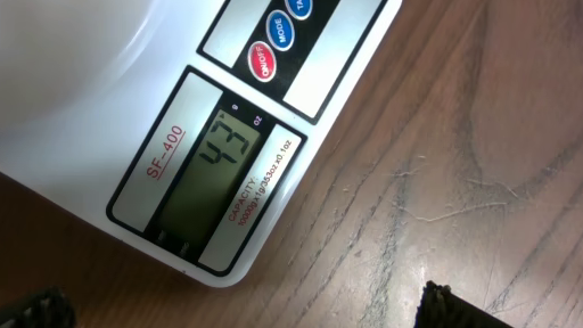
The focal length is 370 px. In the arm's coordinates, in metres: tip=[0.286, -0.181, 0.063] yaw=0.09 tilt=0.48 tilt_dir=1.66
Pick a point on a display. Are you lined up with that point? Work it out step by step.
Display: pixel (190, 218)
Where the gripper would land: (244, 266)
Offset right in the picture ≈ -0.021 m
Offset up in the picture ≈ 0.020 m
Picture right, in the arm's axes = (cos(yaw), sin(yaw)) = (cos(0.09), sin(0.09)) = (0.996, 0.090)
Picture up, in the arm's axes = (-sin(yaw), cos(yaw)) = (-0.090, 0.996)
Move = offset right × picture right + offset up × picture up = -0.021 × (0.996, 0.090) + 0.020 × (-0.090, 0.996) = (-0.023, 0.018) m
Target = tip + move = (0.286, -0.181) + (-0.023, 0.018) = (0.263, -0.163) m
Length of the move = √((-0.023)² + 0.018²) = 0.029 m
Lined up (within 0.02 m)? 0.029 ≥ 0.02, so no
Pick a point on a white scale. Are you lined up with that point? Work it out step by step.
White scale: pixel (145, 90)
Where the gripper would land: (244, 266)
Offset right in the picture ≈ -0.039 m
Offset up in the picture ≈ 0.069 m
Picture right, in the arm's axes = (cos(yaw), sin(yaw)) = (cos(0.09), sin(0.09)) = (0.996, 0.090)
Picture up, in the arm's axes = (-sin(yaw), cos(yaw)) = (-0.090, 0.996)
Move = offset right × picture right + offset up × picture up = -0.039 × (0.996, 0.090) + 0.069 × (-0.090, 0.996) = (-0.045, 0.065) m
Target = tip + move = (0.286, -0.181) + (-0.045, 0.065) = (0.241, -0.116) m
Length of the move = √((-0.045)² + 0.065²) = 0.079 m
Lined up (within 0.02 m)? 0.079 ≥ 0.02, so no
